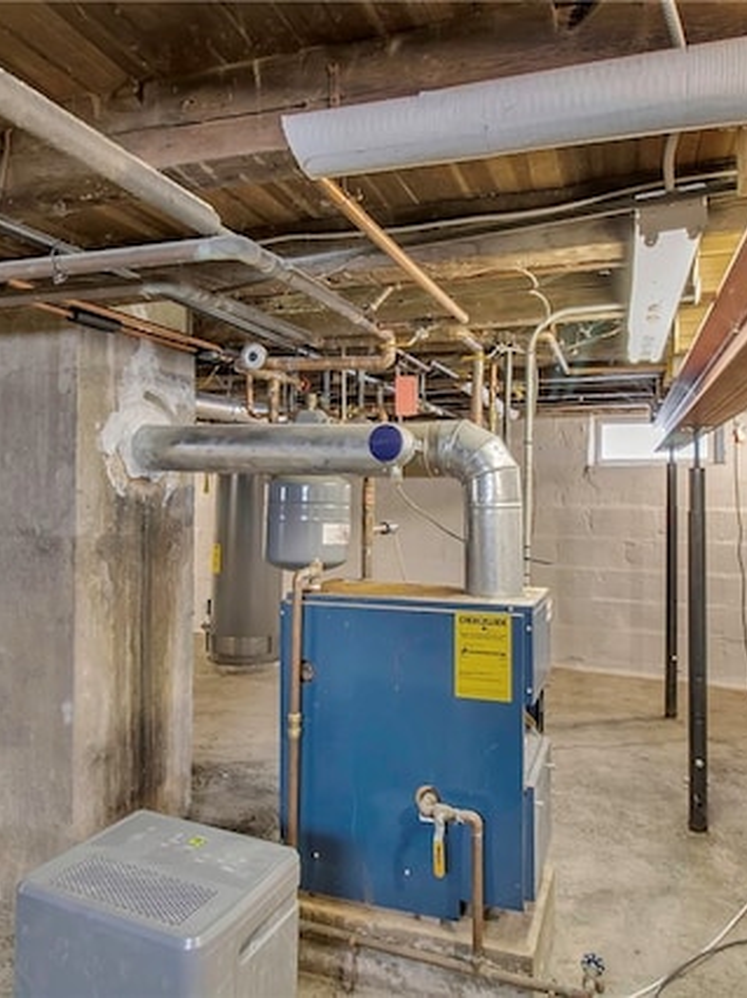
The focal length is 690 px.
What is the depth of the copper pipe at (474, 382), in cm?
266.4
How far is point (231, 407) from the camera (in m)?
3.860
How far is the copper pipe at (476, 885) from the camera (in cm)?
182.9
